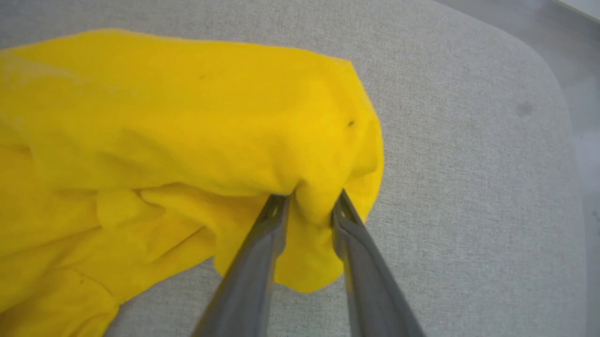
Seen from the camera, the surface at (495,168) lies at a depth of 0.188 m.
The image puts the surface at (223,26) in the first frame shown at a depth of 0.166 m.
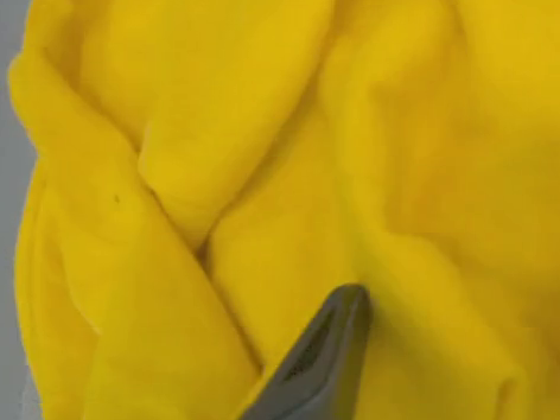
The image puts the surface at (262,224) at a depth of 0.137 m.
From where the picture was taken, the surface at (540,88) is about 0.104 m away.
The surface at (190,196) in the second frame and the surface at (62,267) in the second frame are 0.038 m apart.
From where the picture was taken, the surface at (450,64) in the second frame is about 0.119 m away.
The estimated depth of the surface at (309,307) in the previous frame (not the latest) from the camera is 0.132 m.
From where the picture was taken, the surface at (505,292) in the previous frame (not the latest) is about 0.164 m away.
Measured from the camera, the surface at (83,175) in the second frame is 0.150 m away.
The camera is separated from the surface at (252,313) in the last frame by 0.133 m.
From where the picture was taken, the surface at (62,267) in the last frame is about 0.155 m away.
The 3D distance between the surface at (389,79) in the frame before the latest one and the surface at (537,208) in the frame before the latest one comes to 0.167 m.
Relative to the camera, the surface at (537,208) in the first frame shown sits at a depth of 0.187 m.
